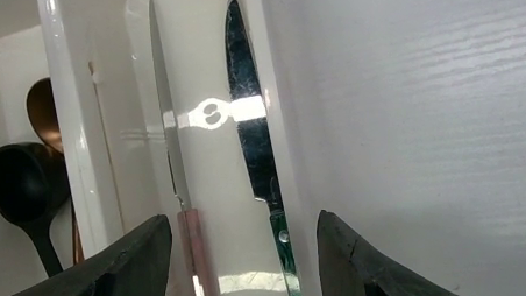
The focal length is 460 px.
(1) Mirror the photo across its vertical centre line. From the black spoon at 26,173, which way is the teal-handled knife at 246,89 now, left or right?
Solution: left
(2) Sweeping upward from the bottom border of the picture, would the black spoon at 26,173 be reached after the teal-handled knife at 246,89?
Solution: no
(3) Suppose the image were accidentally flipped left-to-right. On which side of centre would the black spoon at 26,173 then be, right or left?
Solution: right
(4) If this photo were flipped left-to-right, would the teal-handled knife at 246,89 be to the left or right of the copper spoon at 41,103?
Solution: left
